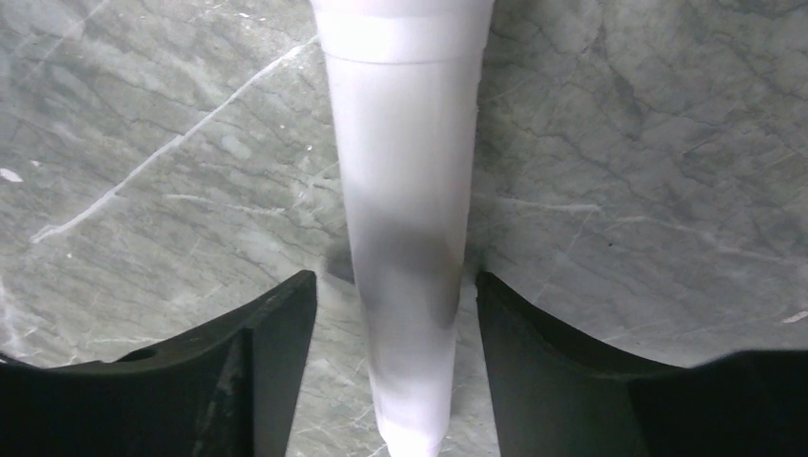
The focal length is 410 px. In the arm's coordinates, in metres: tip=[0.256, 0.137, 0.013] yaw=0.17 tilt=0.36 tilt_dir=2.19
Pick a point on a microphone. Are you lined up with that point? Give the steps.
Microphone: pixel (406, 190)
Going straight down, the gripper lands at: (395, 278)
Offset right in the image ≈ 0.009 m
Offset up in the image ≈ 0.049 m
Image right, in the arm's axes = (cos(yaw), sin(yaw)) = (cos(0.17), sin(0.17)) = (0.986, 0.169)
Image up, in the arm's axes = (-sin(yaw), cos(yaw)) = (-0.169, 0.986)
Move = offset right × image right + offset up × image up = 0.009 × (0.986, 0.169) + 0.049 × (-0.169, 0.986) = (0.001, 0.050) m
Goal = tip + move = (0.256, 0.137) + (0.001, 0.050) = (0.257, 0.187) m
Distance to move = √(0.001² + 0.050²) = 0.050 m
Lined up (within 0.02 m)? 0.050 ≥ 0.02, so no
